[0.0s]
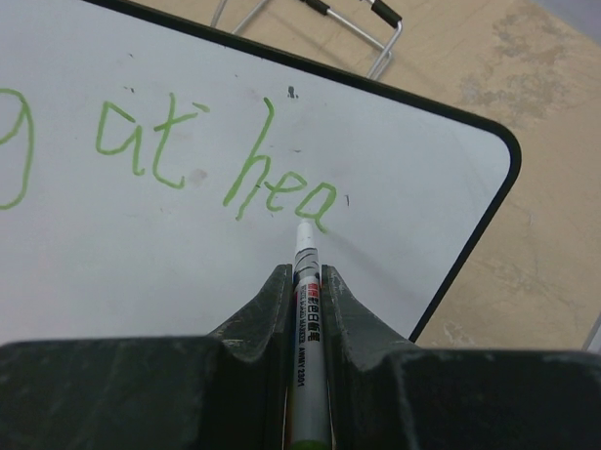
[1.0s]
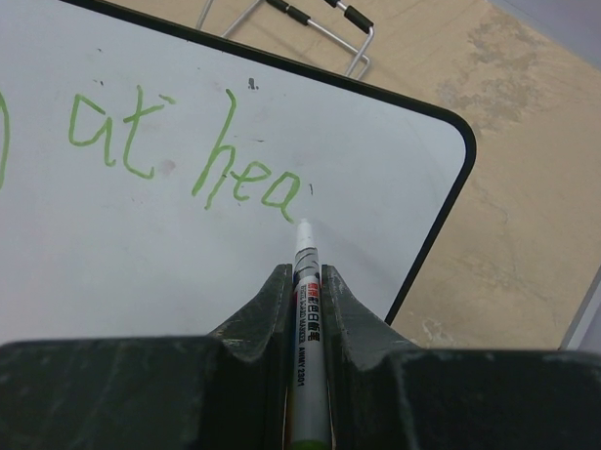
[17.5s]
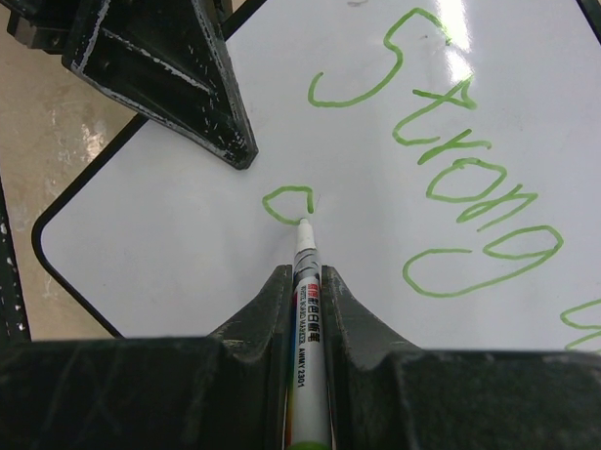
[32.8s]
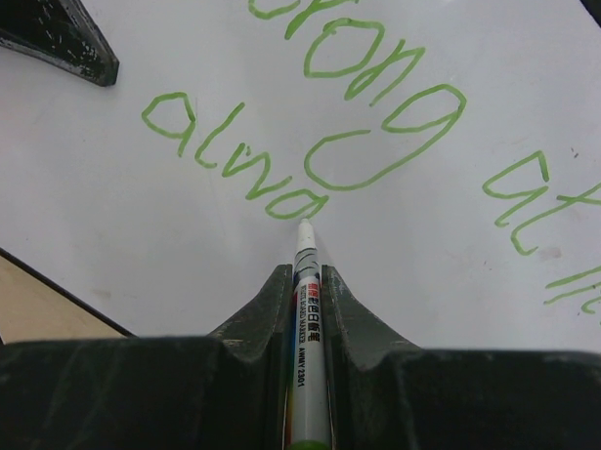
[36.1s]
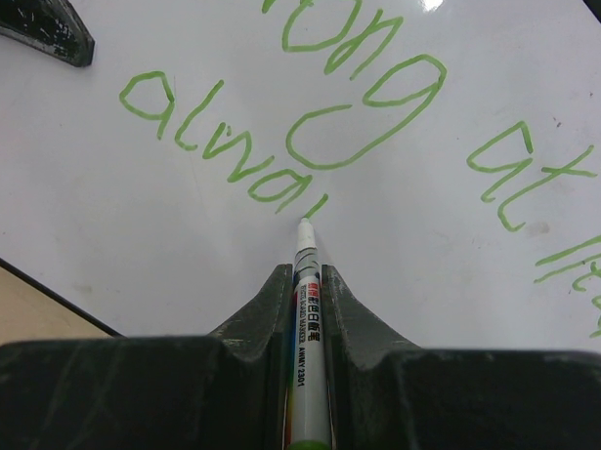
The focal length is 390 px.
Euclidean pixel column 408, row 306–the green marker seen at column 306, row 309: 10 cm
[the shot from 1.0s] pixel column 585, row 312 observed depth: 37 cm
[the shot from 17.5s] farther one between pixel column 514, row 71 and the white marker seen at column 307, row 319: Pixel column 514, row 71
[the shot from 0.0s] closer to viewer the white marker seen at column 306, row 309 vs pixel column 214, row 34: The white marker seen at column 306, row 309
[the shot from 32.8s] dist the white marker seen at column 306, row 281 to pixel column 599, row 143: 13 cm
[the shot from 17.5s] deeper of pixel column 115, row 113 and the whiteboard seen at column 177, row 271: Pixel column 115, row 113
